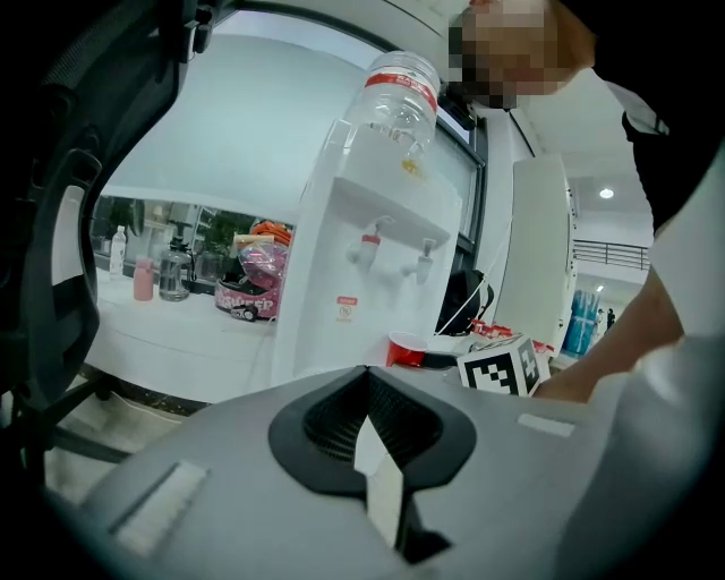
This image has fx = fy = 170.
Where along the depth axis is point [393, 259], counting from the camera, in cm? It's 28.7 centimetres away.
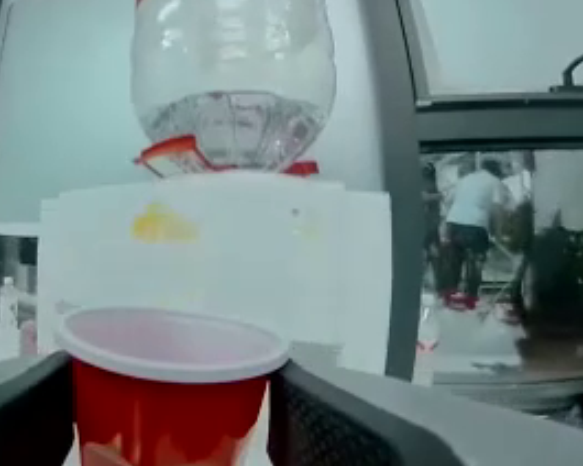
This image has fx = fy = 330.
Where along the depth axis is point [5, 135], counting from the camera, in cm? It's 97.9 centimetres away.
